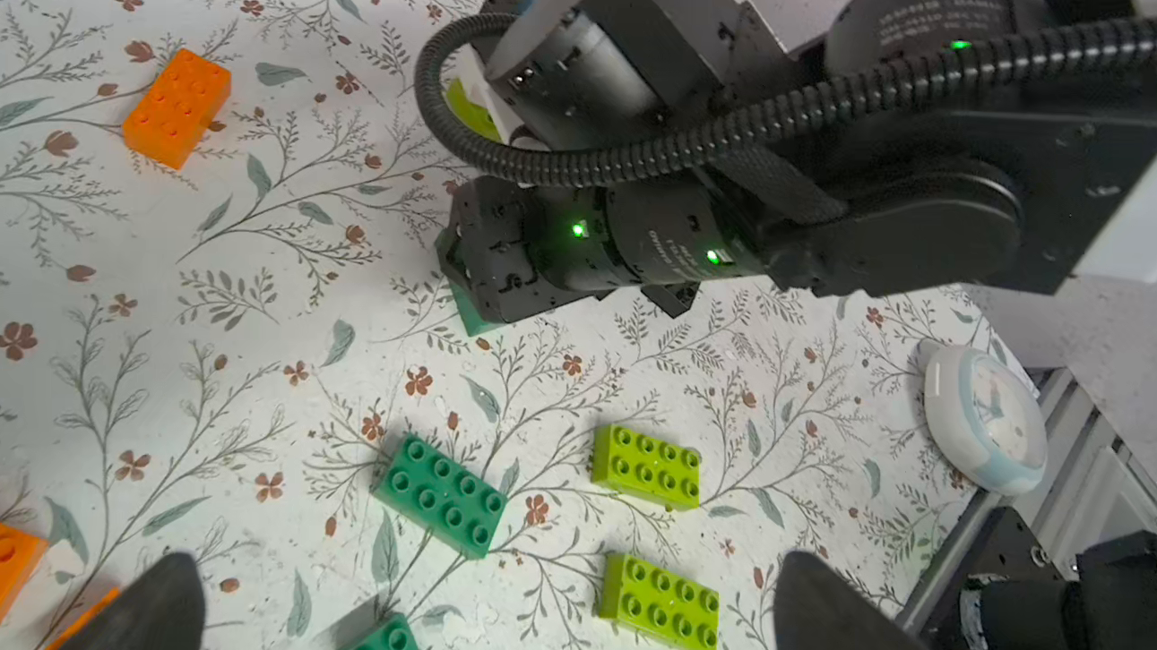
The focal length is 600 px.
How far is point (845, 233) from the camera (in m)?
0.163
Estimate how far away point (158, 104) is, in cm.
34.4
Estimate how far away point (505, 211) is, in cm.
28.6
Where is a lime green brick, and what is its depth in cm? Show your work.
Position in the image: (650, 599)
Opposite edges: (605, 581), (718, 628)
Size in the image = sqrt((718 - 605)**2 + (628 - 581)**2) = 122 px
Actual size ~ 6.8 cm
Depth = focal length * actual size / size in the image = 600 * 6.8 / 122 = 33.4 cm
